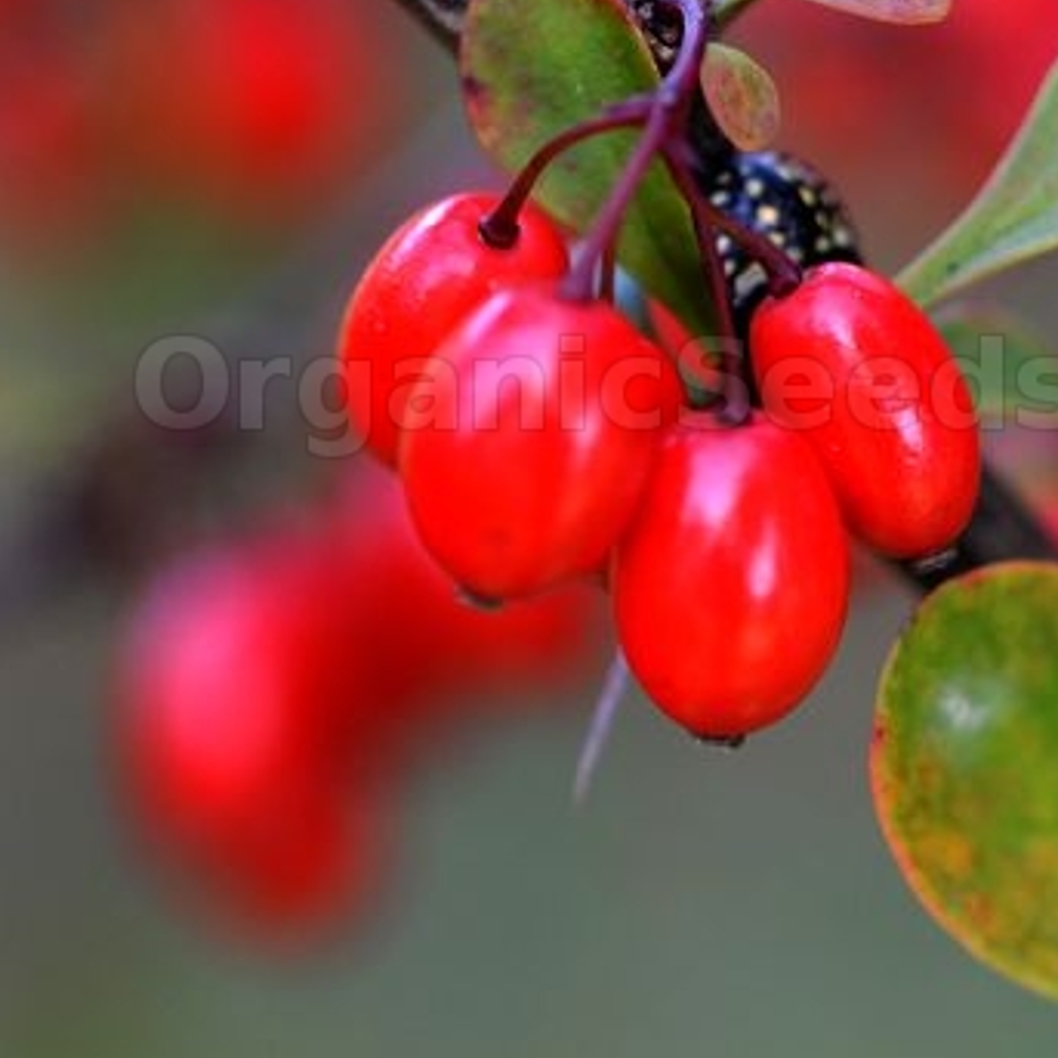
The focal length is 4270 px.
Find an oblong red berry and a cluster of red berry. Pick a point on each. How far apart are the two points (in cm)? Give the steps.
Oblong red berry: pixel (732, 578), depth ≈ 11.6 cm
Cluster of red berry: pixel (655, 467), depth ≈ 11.8 cm
Gap in the image plane ≈ 0.4 cm
Depth gap = 11.8 - 11.6 = 0.2 cm
Total distance = √(gap in the image plane² + depth gap²) = √(0.4² + 0.2²) = 0.4 cm
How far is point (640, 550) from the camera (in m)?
0.117
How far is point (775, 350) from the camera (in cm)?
11.9
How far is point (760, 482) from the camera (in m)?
0.117
